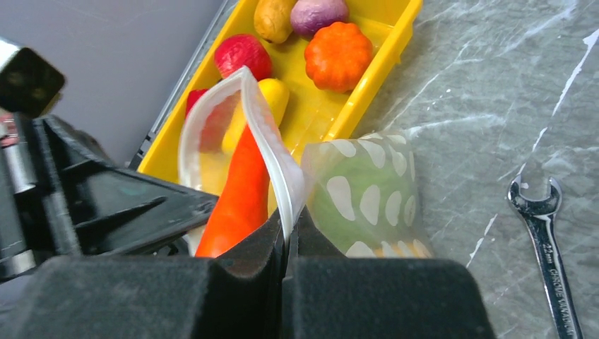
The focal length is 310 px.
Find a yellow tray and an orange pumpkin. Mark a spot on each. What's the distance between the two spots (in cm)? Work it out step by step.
Yellow tray: at (323, 113), depth ≈ 40.5 cm
Orange pumpkin: at (337, 53), depth ≈ 34.8 cm
Difference in the image plane ≈ 6.0 cm
Depth difference = 40.5 - 34.8 = 5.7 cm
Total distance = √(difference in the image plane² + depth difference²) = √(6.0² + 5.7²) = 8.3 cm
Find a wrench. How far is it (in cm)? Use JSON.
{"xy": [537, 211], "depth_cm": 28.1}
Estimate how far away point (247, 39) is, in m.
0.400
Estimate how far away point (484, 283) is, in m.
0.292
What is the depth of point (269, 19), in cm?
41.3
